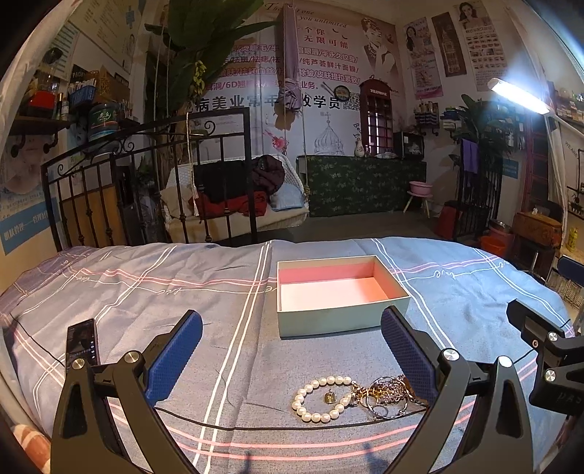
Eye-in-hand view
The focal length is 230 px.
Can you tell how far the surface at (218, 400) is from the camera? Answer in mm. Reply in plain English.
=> From the lens, the surface at (218, 400) is about 202 mm away.
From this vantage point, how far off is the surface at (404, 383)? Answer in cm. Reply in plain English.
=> The estimated depth of the surface at (404, 383) from the camera is 20.4 cm.
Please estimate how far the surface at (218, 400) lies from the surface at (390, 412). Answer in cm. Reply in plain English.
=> The distance separating the surface at (218, 400) and the surface at (390, 412) is roughly 19.1 cm.
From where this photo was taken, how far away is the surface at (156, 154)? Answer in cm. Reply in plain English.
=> The surface at (156, 154) sits 191.8 cm from the camera.
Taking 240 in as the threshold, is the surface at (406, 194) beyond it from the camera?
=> nope
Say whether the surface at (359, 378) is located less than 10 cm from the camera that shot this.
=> nope
